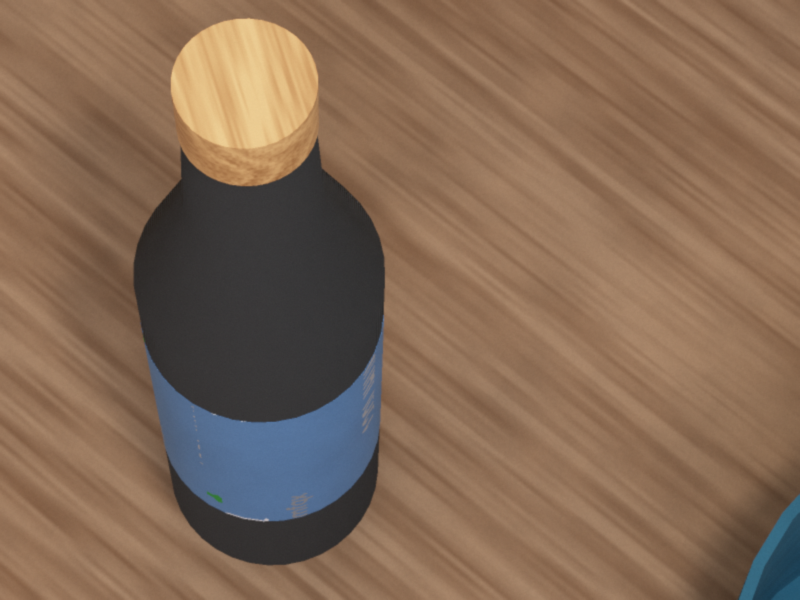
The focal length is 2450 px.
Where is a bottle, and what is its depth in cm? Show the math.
Position in the image: (261, 307)
Endpoints: (135, 292), (384, 292)
Size in pixels = 384 − 135 = 249 px
True size ≈ 5.9 cm
Depth = focal length × true size / size in pixels = 2450 × 5.9 / 249 = 58.1 cm
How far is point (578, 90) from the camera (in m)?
0.762
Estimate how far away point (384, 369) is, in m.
0.723
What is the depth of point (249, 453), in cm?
61.4
